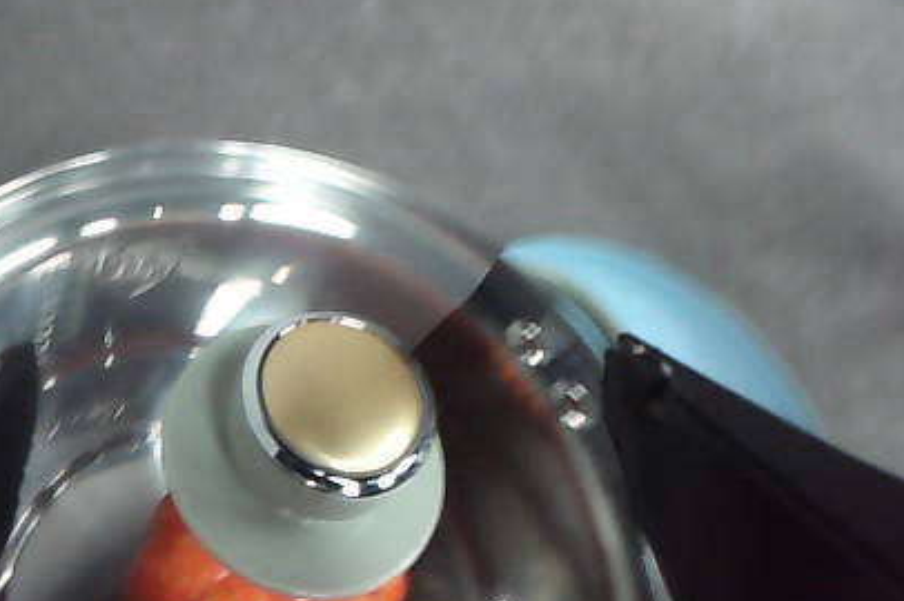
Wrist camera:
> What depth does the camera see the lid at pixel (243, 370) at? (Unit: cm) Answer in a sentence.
Seen from the camera, the lid at pixel (243, 370) lies at a depth of 22.6 cm.
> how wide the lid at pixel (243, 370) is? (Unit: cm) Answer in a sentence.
To grasp the lid at pixel (243, 370), the gripper must open about 6.3 cm.
